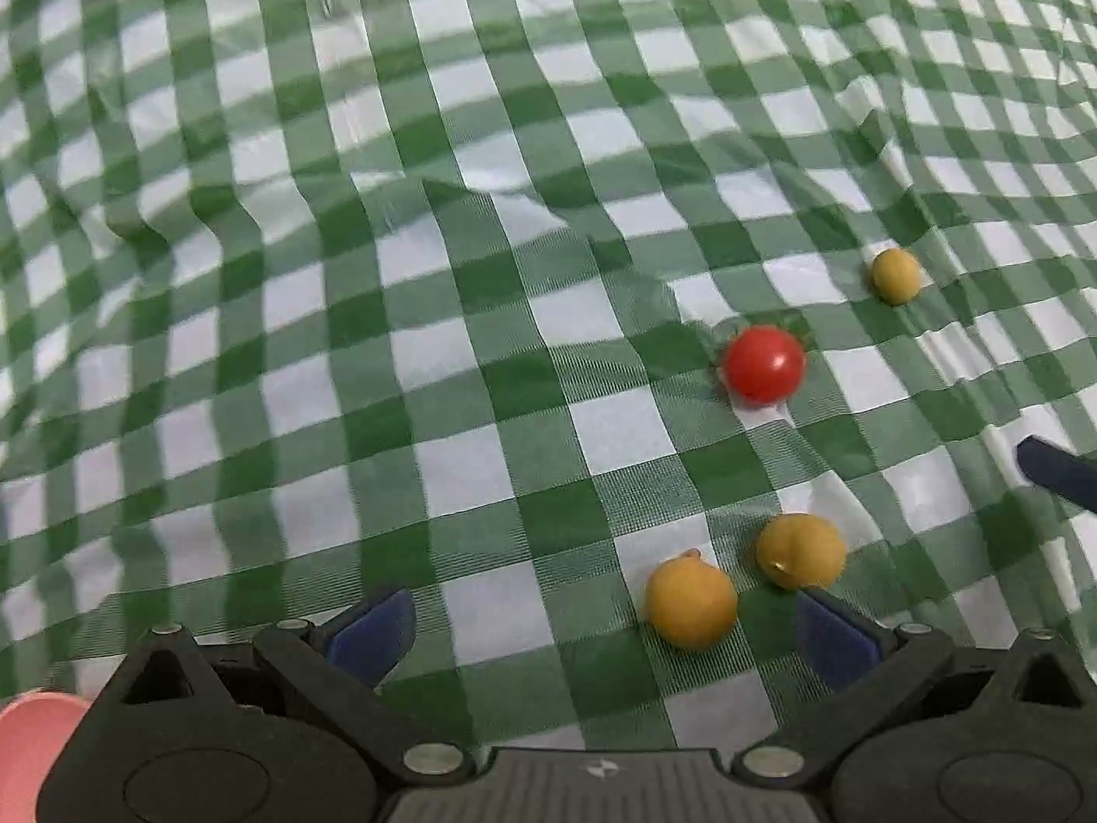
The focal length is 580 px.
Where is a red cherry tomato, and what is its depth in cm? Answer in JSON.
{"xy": [762, 364], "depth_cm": 20.8}
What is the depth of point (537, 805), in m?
0.052
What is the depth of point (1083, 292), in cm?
25.2
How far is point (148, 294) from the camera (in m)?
0.239
